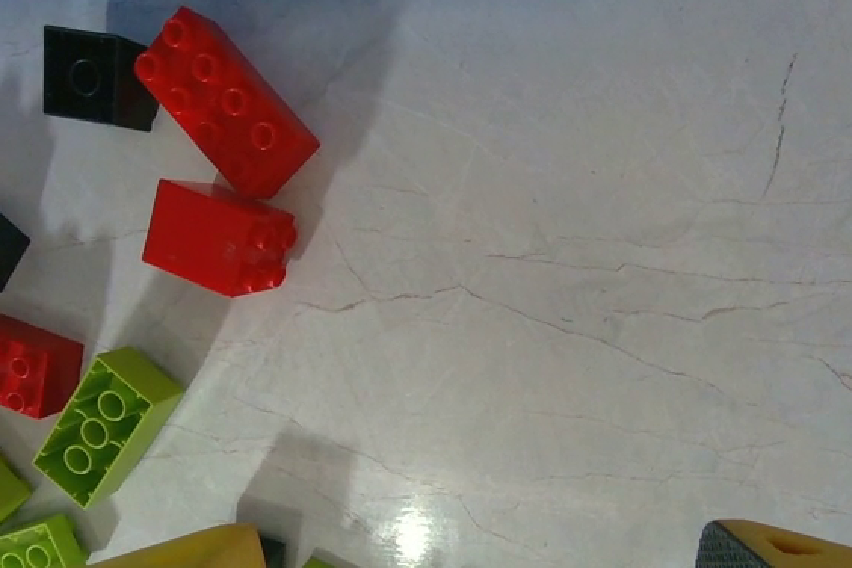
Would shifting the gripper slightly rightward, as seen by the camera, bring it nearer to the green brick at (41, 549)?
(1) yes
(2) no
(2)
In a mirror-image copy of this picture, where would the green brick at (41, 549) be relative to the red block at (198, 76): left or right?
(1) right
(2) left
(1)
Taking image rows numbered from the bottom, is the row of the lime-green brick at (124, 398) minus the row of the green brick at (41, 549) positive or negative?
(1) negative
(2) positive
(2)
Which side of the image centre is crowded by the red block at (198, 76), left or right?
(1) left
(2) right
(1)
